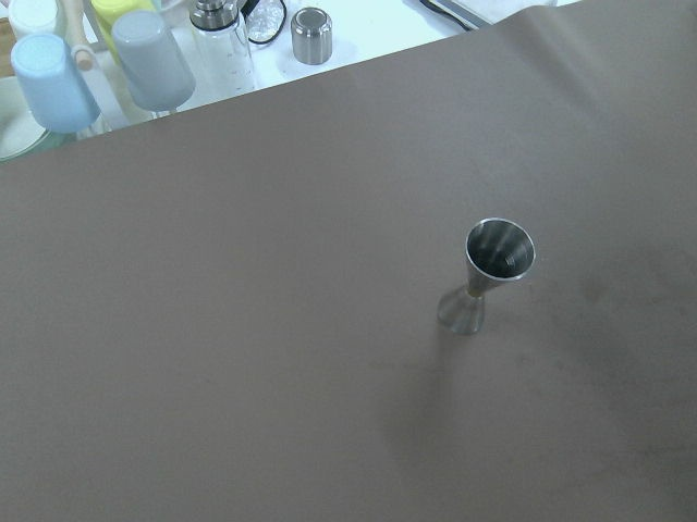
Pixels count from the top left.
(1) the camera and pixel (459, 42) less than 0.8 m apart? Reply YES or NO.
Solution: YES
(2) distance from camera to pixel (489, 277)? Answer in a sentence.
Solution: I'd say 0.340 m.
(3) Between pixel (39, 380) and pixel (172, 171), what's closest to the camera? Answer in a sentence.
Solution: Pixel (39, 380) is in front.
